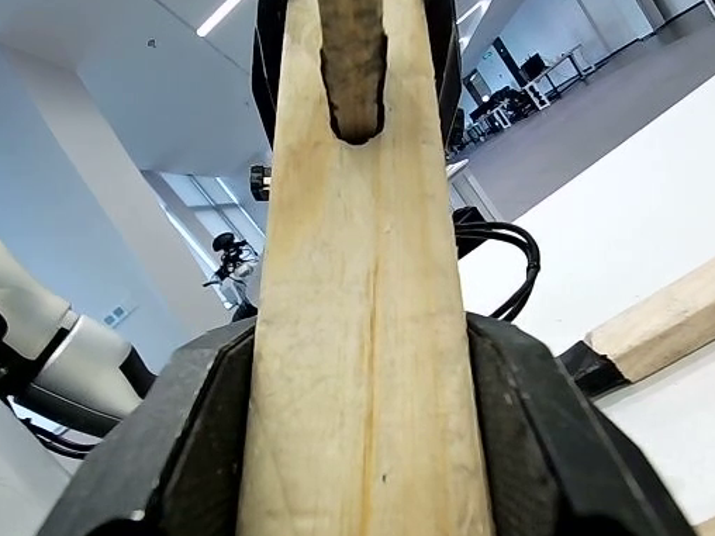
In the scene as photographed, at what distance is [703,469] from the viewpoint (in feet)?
0.521

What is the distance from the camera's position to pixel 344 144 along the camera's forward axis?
0.102 meters

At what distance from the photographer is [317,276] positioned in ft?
0.289

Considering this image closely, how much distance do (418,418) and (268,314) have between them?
0.116ft

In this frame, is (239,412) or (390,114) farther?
(390,114)

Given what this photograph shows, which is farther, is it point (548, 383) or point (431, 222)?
point (431, 222)

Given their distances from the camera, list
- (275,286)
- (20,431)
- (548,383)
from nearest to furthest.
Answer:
(548,383) → (275,286) → (20,431)

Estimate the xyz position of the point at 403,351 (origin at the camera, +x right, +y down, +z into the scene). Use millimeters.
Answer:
(9, 16, 79)

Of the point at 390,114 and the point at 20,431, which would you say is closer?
the point at 390,114

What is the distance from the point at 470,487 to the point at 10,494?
0.567ft

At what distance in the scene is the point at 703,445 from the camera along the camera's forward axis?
0.167 m

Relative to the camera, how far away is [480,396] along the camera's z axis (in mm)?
75

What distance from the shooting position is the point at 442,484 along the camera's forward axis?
0.217 ft

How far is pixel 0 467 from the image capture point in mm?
155

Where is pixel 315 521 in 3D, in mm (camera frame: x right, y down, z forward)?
(-7, 40, 65)

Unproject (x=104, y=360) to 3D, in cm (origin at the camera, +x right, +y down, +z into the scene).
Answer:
(-15.9, 5.9, 26.9)

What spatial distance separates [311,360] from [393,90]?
0.226ft

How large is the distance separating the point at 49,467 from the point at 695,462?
0.865 feet

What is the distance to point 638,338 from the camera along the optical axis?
21.2cm

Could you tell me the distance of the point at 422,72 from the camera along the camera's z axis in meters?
0.110

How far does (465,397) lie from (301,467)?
0.030 m

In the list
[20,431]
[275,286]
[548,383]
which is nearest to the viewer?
[548,383]
